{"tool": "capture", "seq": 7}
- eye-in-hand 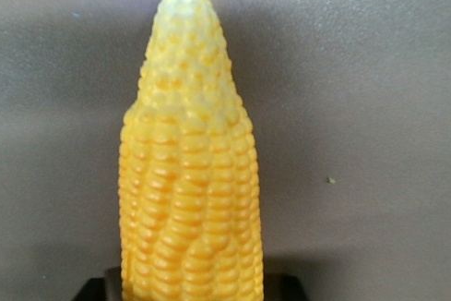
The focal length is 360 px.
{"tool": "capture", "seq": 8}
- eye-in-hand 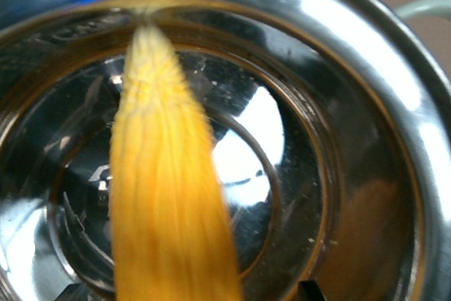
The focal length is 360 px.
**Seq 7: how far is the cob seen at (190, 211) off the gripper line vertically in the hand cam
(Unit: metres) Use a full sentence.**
Measured in the wrist cam image, the cob seen at (190, 211)'s vertical distance from the end effector's aim line is 0.050 m up.

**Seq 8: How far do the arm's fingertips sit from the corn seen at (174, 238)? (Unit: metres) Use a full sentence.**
The corn seen at (174, 238) is located 0.038 m from the end effector's fingertips.

